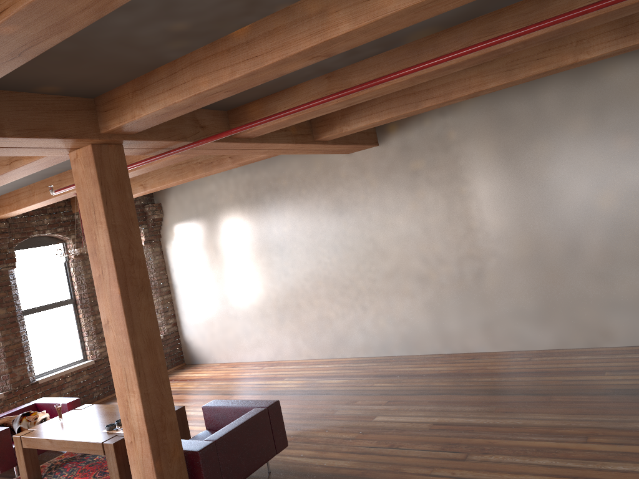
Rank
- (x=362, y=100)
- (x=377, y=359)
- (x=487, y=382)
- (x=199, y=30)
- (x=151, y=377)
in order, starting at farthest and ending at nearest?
(x=377, y=359) > (x=487, y=382) > (x=362, y=100) > (x=151, y=377) > (x=199, y=30)

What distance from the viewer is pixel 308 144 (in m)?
6.44

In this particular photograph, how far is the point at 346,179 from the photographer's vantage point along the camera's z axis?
8349mm

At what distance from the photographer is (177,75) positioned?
3.60 m

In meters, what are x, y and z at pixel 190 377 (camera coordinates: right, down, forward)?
(-2.21, 2.80, 9.48)

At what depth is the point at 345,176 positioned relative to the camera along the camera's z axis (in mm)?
8363

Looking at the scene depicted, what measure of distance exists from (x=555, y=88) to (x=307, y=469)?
514cm

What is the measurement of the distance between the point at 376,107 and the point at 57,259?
165 inches

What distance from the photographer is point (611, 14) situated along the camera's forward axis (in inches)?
143

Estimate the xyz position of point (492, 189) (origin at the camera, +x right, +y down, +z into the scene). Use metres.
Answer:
(2.26, -0.31, 7.21)

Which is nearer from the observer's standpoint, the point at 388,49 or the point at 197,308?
the point at 388,49

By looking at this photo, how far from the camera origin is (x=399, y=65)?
4.33m

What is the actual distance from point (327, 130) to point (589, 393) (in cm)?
386

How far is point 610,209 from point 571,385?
217 cm

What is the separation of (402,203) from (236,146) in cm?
313

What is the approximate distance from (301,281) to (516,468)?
201 inches

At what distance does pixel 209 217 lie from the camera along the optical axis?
32.5ft

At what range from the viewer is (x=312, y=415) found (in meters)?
6.36

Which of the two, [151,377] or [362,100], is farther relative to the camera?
[362,100]

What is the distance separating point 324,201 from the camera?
860cm

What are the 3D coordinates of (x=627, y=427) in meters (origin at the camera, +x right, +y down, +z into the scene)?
(2.54, 1.76, 4.57)

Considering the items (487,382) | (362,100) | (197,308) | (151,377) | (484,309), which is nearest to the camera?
(151,377)

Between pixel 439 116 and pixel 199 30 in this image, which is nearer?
pixel 199 30
